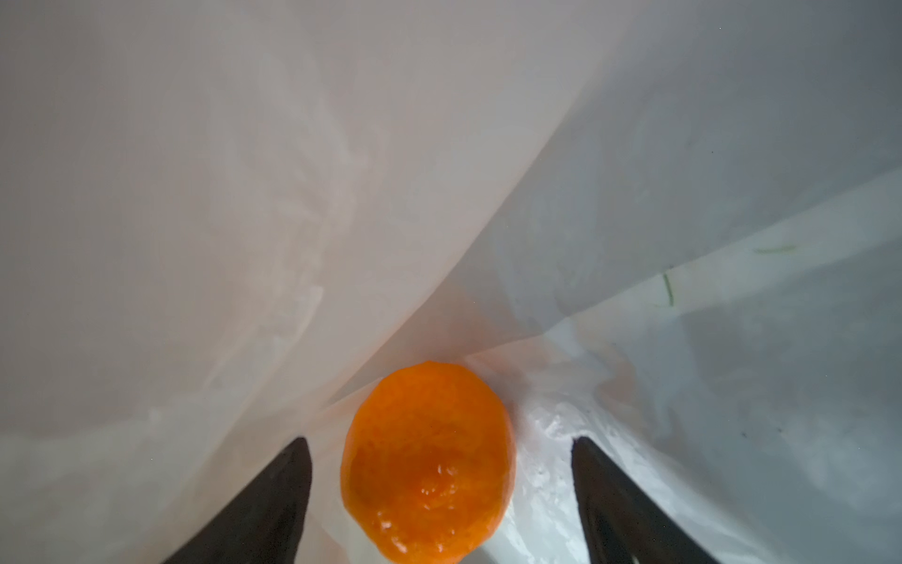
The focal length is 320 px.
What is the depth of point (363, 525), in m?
0.098
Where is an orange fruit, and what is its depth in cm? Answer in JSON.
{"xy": [430, 455], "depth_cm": 9.6}
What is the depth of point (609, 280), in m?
0.105
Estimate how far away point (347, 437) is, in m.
0.111
